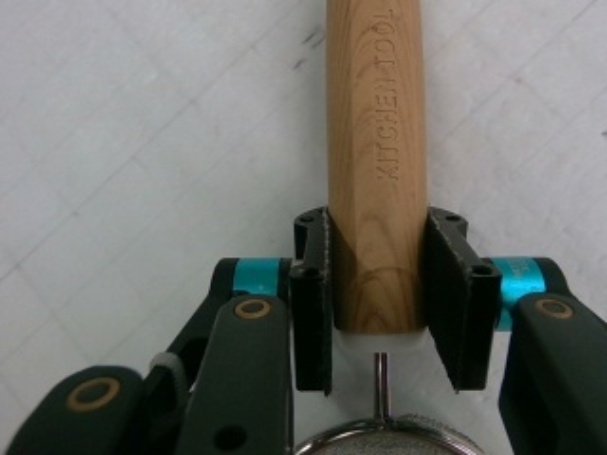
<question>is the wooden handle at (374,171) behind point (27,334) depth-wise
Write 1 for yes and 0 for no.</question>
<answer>0</answer>
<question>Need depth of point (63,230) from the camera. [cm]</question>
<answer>about 12.9 cm</answer>
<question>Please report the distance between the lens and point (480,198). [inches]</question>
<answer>about 4.2 in</answer>
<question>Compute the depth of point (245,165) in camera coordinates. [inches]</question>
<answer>about 4.7 in</answer>
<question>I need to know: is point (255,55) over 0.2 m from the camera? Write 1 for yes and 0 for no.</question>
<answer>0</answer>
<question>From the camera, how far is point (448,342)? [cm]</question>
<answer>about 7.3 cm</answer>
